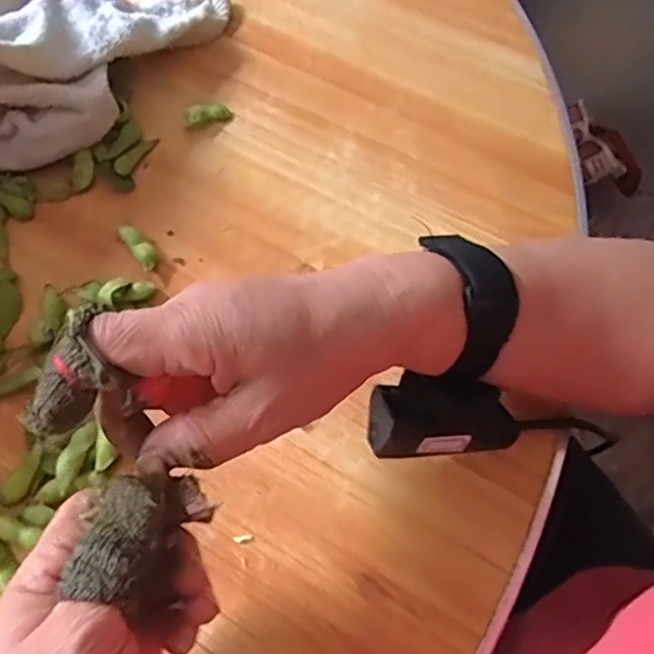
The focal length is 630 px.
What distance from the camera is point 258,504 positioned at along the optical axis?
330 millimetres

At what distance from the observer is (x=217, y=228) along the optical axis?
0.408m

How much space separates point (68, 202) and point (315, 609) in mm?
287

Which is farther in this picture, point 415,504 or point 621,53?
point 621,53

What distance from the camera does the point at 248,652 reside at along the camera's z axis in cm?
29.9

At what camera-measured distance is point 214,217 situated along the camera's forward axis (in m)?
0.412

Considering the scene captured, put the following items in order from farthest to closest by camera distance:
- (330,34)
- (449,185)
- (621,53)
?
(621,53) > (330,34) > (449,185)

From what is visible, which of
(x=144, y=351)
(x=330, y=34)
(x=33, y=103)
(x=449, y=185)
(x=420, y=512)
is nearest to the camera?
(x=144, y=351)

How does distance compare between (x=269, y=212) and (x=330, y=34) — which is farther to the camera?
(x=330, y=34)

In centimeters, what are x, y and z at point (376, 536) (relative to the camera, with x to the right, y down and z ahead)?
(2.5, 10.6, 32.6)

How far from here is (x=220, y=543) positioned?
0.319 m

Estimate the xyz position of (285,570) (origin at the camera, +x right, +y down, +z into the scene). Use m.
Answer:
(-0.021, 0.120, 0.316)

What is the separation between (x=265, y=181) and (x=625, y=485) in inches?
37.77

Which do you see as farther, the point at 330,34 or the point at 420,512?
the point at 330,34

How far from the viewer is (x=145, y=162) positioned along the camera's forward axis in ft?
1.388

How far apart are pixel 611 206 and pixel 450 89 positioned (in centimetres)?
97.6

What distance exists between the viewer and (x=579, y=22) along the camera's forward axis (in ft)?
3.724

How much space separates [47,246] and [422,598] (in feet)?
0.971

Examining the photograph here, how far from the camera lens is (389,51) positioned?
19.38 inches

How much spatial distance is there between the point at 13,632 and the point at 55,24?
361 mm

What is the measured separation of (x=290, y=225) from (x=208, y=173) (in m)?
0.070

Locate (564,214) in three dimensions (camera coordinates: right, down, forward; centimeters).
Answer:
(15.9, -7.6, 43.5)

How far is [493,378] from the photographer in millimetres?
311
